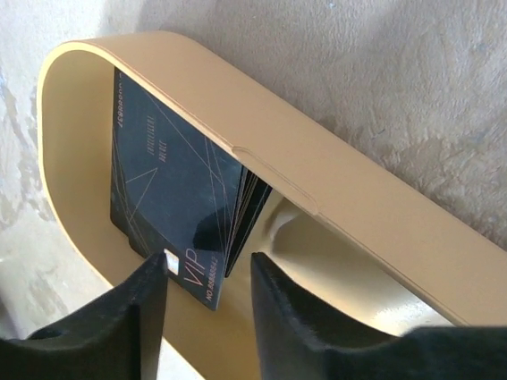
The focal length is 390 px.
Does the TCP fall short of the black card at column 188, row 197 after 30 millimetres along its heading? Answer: no
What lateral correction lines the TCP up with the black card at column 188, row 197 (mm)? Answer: It's 7 millimetres to the left.
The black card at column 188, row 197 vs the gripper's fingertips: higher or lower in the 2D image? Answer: The black card at column 188, row 197 is higher in the 2D image.
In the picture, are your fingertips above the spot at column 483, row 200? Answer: No.
